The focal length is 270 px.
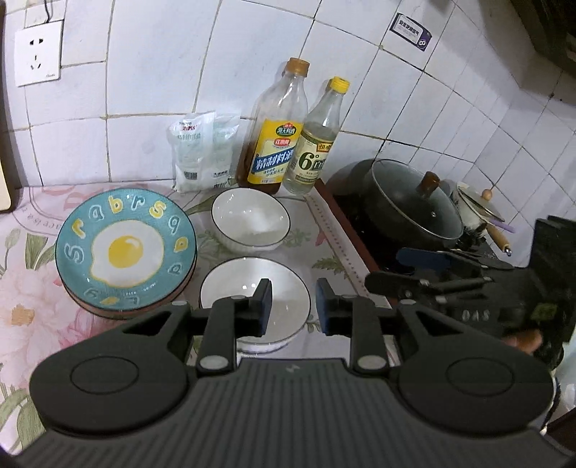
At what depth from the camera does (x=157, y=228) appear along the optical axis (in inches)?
14.16

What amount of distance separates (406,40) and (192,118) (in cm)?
44.6

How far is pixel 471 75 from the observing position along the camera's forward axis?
21.29 inches

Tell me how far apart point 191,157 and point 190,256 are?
6.87 inches

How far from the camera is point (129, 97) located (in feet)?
1.076

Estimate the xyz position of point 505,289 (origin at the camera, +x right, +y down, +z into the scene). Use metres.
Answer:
(0.185, 0.057, 0.171)

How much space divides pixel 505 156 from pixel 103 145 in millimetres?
1250

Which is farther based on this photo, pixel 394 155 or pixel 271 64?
pixel 394 155

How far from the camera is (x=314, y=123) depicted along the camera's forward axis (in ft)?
1.534

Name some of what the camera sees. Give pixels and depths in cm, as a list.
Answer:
- single white bowl (250, 220): 44.2 cm
- egg-print plates (126, 248): 31.7 cm

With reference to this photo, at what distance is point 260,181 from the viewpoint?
1.611 ft

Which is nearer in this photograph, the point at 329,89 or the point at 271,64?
the point at 271,64

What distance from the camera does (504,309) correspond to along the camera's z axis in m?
0.135

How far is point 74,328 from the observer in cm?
23.4

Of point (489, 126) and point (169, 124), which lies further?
point (489, 126)

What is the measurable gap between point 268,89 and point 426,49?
37.2 centimetres

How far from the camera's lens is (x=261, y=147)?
439 mm

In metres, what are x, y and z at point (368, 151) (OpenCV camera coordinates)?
(0.197, -0.179, 0.641)
